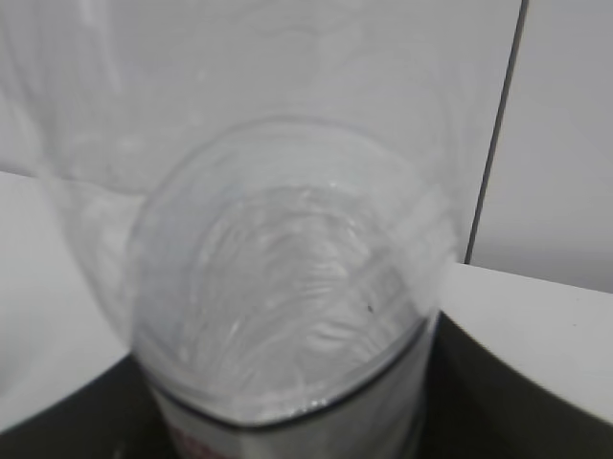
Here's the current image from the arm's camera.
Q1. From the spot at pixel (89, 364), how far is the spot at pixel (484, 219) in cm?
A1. Looks like 27.6 cm.

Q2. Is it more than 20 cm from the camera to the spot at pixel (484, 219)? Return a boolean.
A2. true

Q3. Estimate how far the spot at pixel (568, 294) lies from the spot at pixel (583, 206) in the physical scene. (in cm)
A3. 6.0 cm or so.

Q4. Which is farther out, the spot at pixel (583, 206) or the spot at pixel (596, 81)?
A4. The spot at pixel (583, 206) lies farther out.

